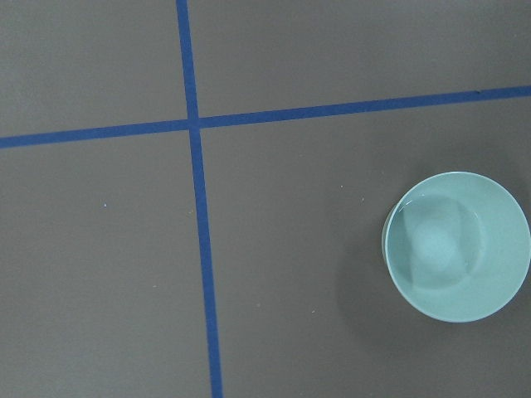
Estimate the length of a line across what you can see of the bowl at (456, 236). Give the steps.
Actual size: about 12.1 cm
Edge pixels: (424, 180), (491, 313)
Apparent size = sqrt((491 - 424)^2 + (313 - 180)^2) = 149 px
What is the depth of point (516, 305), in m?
0.36
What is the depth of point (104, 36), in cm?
35.9
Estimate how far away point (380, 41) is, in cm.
36.5
